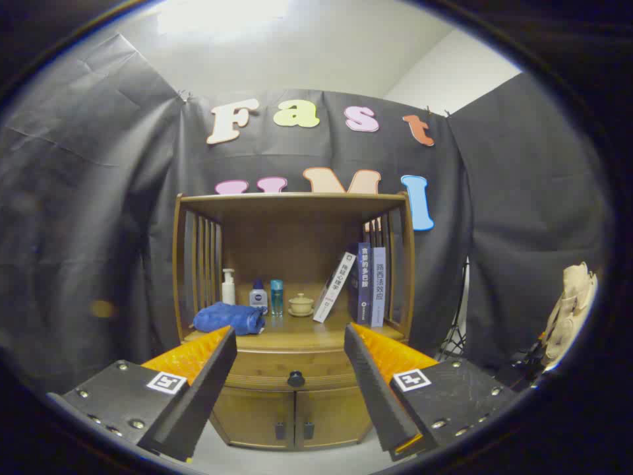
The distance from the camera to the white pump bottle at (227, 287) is 65.3 centimetres.
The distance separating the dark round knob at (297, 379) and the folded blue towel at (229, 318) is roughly 23.6 centimetres.
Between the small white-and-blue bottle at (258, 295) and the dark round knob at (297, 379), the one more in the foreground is the dark round knob.
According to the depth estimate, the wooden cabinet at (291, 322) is 61.9 centimetres from the camera.
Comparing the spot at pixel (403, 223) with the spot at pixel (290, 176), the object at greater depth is the spot at pixel (290, 176).
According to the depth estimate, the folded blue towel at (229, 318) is 46.5 centimetres from the camera.
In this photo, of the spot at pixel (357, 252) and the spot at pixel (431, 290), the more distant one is the spot at pixel (431, 290).
